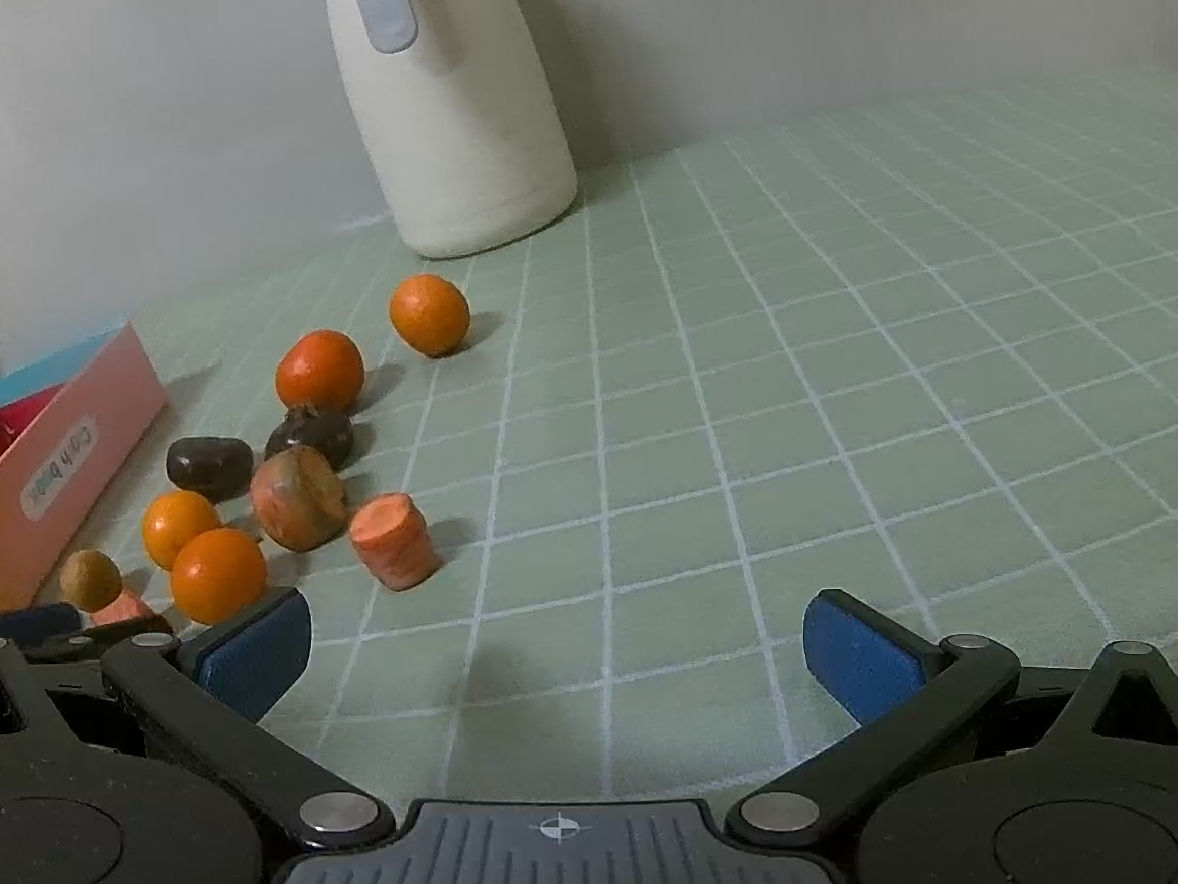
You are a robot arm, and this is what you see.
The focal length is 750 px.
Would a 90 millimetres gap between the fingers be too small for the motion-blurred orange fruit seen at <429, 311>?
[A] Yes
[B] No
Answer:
[B] No
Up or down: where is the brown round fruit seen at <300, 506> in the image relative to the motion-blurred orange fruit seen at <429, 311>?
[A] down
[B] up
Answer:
[A] down
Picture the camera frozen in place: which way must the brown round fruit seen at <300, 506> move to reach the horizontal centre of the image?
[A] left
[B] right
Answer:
[B] right
